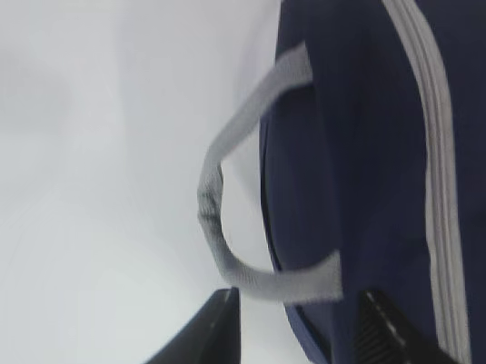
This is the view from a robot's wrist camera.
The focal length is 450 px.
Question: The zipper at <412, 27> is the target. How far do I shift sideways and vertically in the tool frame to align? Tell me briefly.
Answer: Move 46 millimeters right and 77 millimeters up.

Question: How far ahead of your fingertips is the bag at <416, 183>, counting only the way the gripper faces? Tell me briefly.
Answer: 76 millimeters in the pointing direction.

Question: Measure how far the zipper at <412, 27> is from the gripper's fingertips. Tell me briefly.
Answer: 132 millimeters from the fingertips.

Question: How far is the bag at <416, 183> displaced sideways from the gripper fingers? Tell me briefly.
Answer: Looks like 48 millimeters right.

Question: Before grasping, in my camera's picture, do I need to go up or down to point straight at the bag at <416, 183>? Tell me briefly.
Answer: Up, in the image.

